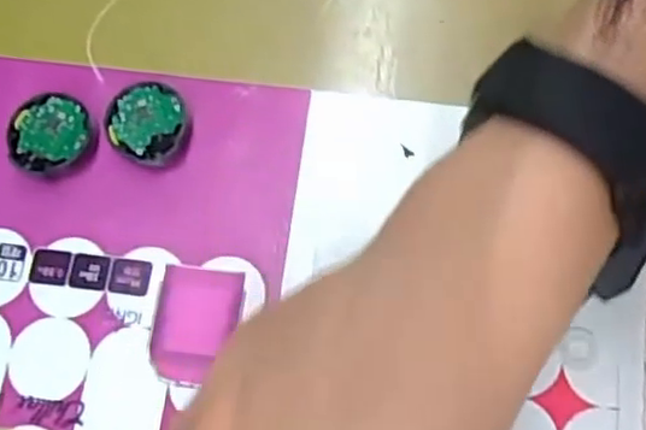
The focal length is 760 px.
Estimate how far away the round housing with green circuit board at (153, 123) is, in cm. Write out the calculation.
Opposite edges: (105, 123), (191, 124)
Physical size ≈ 3.2 cm
Apparent size = sqrt((191 - 105)^2 + (124 - 123)^2) = 86 px
Distance from the camera = focal length * physical size / apparent size = 760 * 3.2 / 86 = 28.3 cm
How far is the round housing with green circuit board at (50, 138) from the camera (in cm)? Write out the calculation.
Opposite edges: (6, 136), (94, 136)
Physical size ≈ 3.3 cm
Apparent size = 94 - 6 = 88 px
Distance from the camera = focal length * physical size / apparent size = 760 * 3.3 / 88 = 28.5 cm
